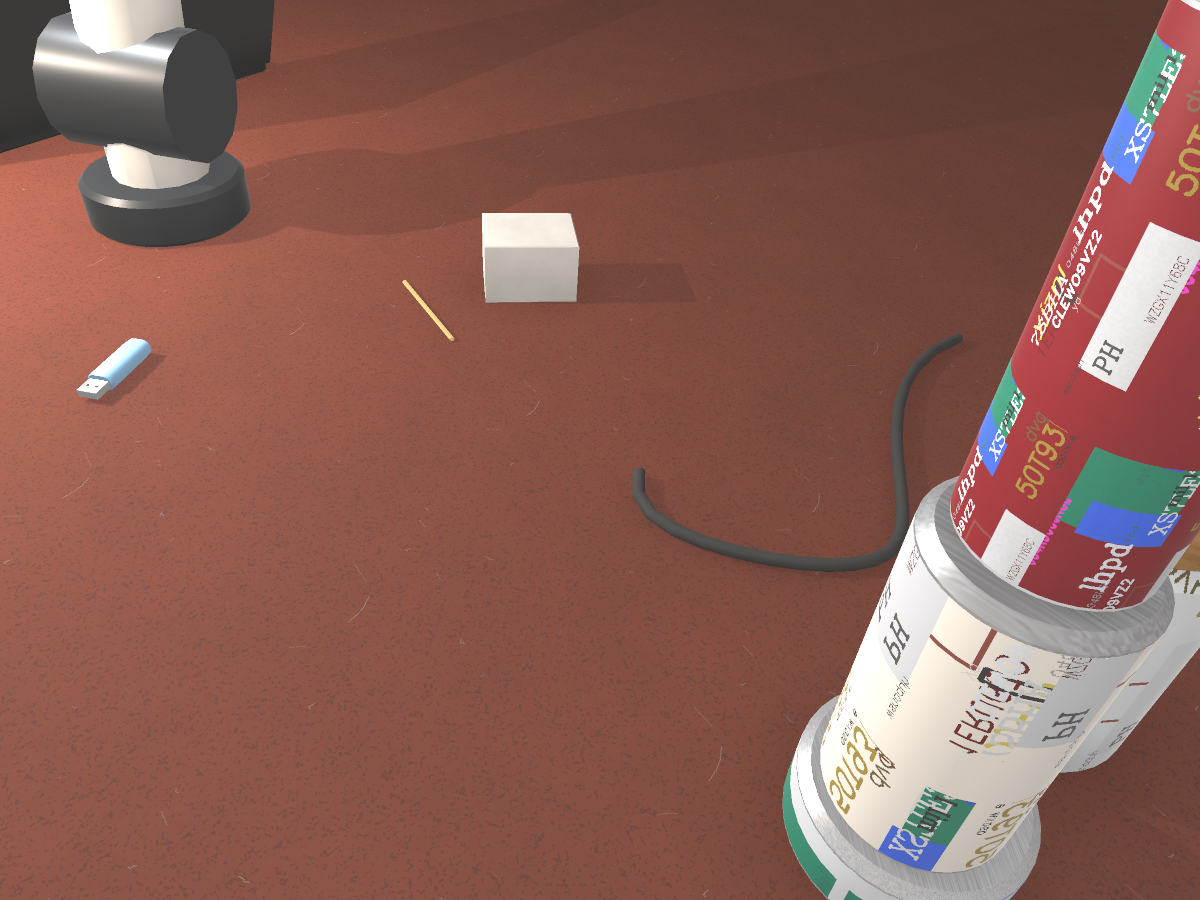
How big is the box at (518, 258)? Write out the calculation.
Physical size ≈ 6.3 cm
Edge pixels: (483, 258), (578, 258)
Size in pixels = 578 - 483 = 95 px
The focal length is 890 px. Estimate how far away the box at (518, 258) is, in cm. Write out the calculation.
Distance from the camera = focal length * physical size / size in pixels = 890 * 6.3 / 95 = 59.0 cm
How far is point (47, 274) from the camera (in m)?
0.597
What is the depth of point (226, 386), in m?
0.517
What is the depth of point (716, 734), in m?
0.363
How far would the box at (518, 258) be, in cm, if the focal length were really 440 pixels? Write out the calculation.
Distance from the camera = focal length * physical size / size in pixels = 440 * 6.3 / 95 = 29.2 cm
